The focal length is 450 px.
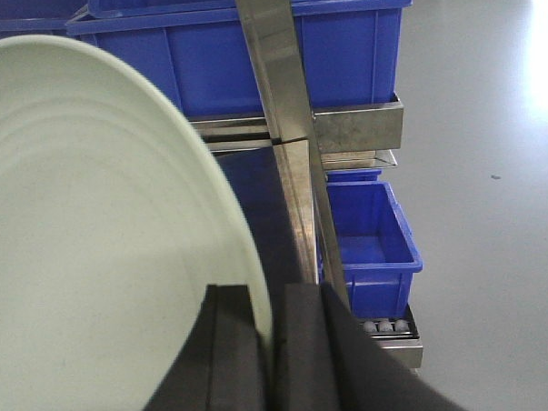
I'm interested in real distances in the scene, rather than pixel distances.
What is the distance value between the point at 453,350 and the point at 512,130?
119.6 centimetres

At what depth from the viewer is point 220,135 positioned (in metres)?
0.684

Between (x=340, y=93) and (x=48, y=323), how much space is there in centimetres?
56.7

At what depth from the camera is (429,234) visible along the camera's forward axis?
1.547 m

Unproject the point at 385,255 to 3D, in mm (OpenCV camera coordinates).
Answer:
(296, 131, 1206)

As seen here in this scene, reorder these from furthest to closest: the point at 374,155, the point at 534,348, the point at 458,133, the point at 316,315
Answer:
1. the point at 458,133
2. the point at 534,348
3. the point at 374,155
4. the point at 316,315

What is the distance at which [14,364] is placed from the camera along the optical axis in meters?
0.178

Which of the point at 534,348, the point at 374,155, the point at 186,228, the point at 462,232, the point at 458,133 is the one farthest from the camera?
the point at 458,133

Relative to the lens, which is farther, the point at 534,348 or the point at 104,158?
the point at 534,348

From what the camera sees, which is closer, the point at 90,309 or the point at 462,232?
the point at 90,309

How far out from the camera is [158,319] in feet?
0.506

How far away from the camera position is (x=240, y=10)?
544mm

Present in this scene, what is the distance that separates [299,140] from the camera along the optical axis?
628 millimetres

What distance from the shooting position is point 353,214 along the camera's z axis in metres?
1.296

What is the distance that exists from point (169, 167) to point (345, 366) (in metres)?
0.085

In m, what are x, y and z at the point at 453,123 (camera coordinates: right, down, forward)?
(0.842, -0.389, 2.136)

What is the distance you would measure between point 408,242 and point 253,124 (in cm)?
53.1

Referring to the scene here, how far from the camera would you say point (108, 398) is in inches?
6.44

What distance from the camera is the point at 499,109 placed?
214.2 centimetres

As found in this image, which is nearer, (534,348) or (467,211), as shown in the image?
(534,348)

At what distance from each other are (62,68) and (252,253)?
8.9 centimetres

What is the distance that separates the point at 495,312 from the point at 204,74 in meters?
1.025

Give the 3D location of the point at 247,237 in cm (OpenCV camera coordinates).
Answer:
(-0.7, 0.9, 12.0)
